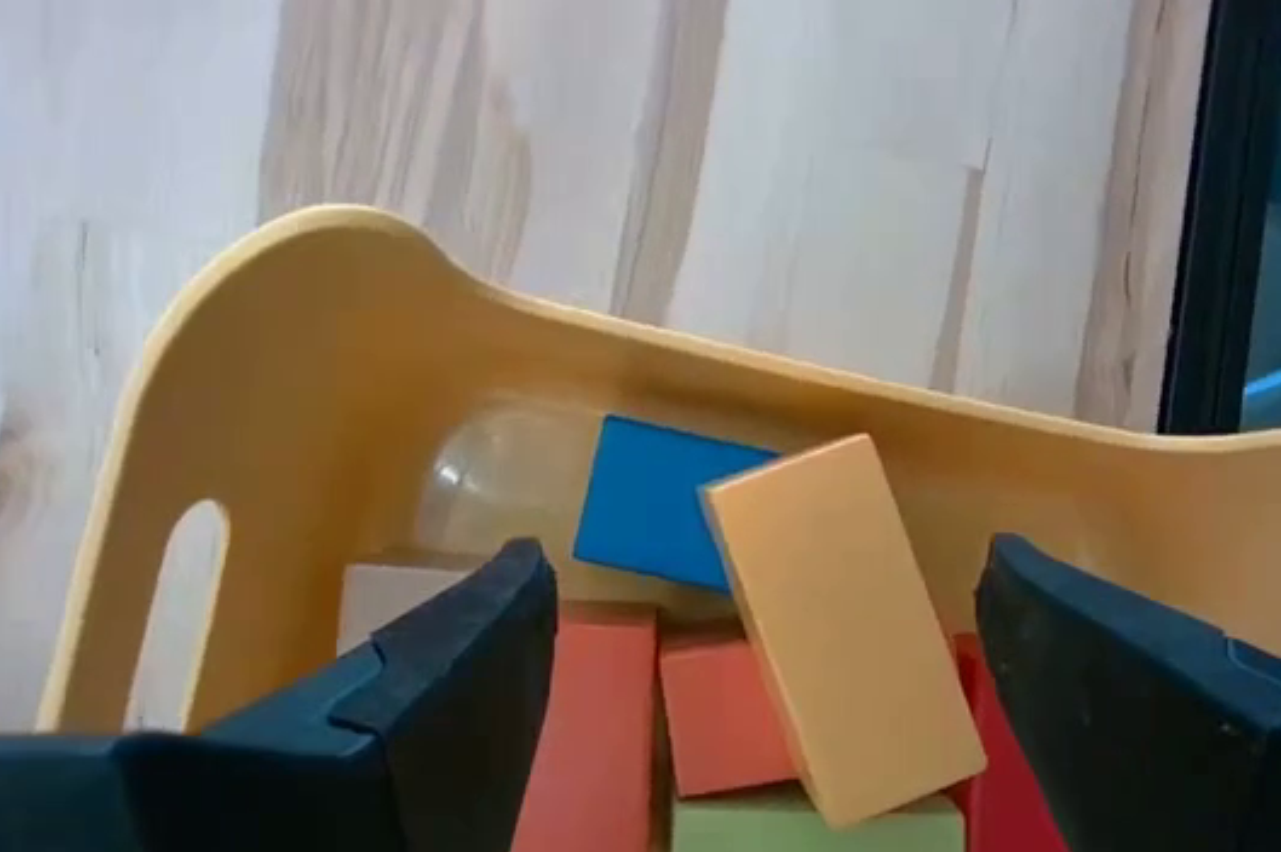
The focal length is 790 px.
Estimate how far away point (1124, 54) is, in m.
0.21
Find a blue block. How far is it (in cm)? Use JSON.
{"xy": [650, 497], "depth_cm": 16.4}
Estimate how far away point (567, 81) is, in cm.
19.4
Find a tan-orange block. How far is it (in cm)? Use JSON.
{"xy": [839, 625], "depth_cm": 14.1}
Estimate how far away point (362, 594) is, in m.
0.15
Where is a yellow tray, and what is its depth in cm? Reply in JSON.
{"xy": [274, 340], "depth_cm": 12.6}
